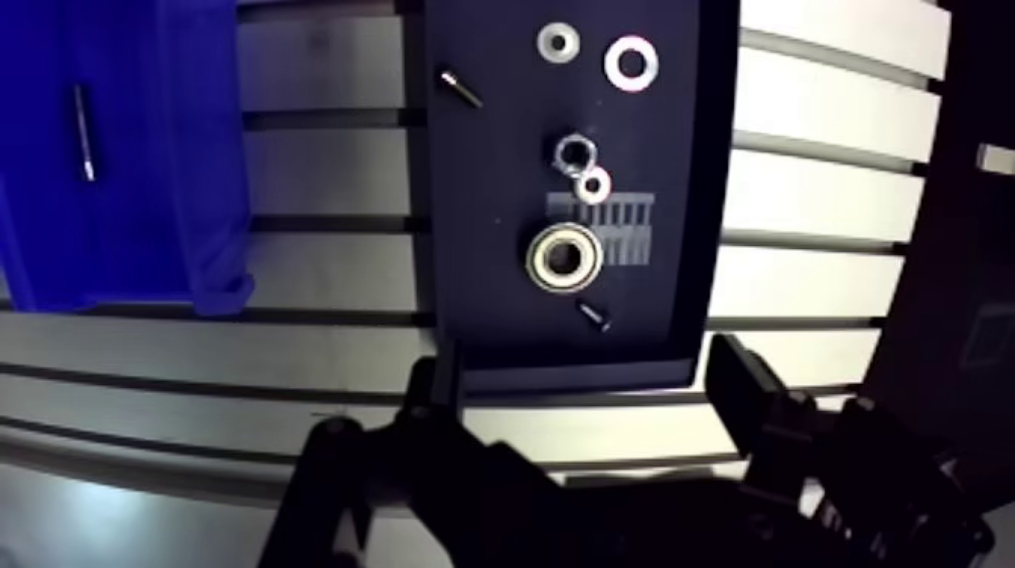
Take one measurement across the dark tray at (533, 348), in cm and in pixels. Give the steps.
Actual size ≈ 12.9 cm
Edge pixels: (432, 197), (724, 197)
Size in the image = 724 − 432 = 292 px
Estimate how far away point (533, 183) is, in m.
0.253
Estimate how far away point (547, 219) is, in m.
0.260
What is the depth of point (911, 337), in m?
1.450
